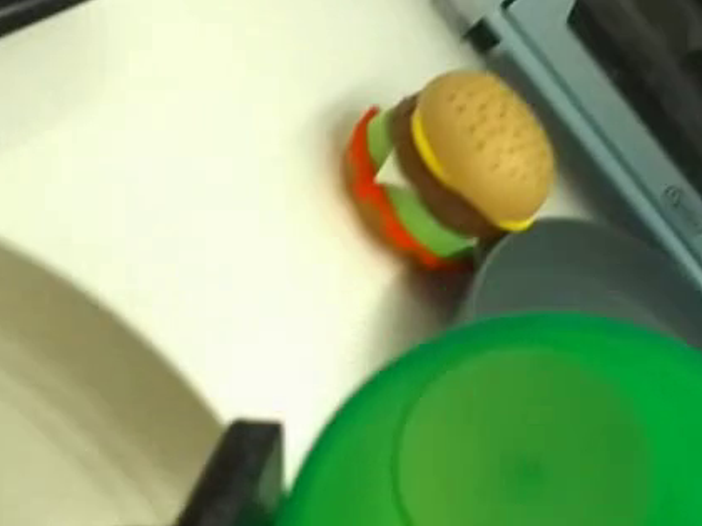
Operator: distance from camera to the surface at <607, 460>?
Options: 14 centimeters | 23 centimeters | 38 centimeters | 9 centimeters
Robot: 14 centimeters
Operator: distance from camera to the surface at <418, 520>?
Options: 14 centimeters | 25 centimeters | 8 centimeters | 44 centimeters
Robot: 14 centimeters
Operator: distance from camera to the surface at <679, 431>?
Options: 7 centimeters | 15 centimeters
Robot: 15 centimeters
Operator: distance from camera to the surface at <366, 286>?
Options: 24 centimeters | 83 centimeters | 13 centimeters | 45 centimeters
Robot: 45 centimeters
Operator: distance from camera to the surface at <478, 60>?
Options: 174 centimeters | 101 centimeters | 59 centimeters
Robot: 59 centimeters
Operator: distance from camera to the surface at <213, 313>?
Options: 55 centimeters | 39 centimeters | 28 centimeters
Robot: 39 centimeters
